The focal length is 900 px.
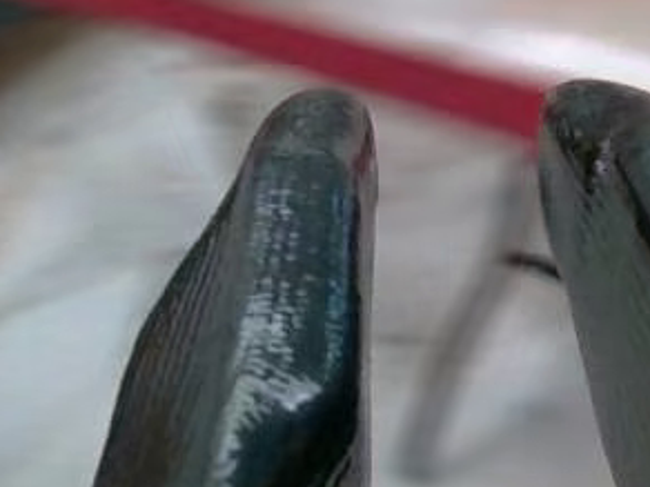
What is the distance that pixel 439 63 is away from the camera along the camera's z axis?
158 mm

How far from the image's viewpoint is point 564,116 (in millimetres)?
98

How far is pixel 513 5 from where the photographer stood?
0.511 feet

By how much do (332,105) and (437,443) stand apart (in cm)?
86.0

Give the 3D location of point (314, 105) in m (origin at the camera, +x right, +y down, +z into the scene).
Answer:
(-0.001, -0.014, 0.091)

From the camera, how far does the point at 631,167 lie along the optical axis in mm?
73

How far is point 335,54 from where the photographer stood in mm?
175

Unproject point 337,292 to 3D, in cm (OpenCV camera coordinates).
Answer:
(0.1, 0.3, 6.2)

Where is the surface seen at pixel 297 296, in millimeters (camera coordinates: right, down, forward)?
(-2, 4, 62)

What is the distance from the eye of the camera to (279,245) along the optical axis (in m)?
0.07

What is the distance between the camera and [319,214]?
6.7cm

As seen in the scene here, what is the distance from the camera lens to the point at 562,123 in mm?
97

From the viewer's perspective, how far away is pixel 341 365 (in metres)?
0.06
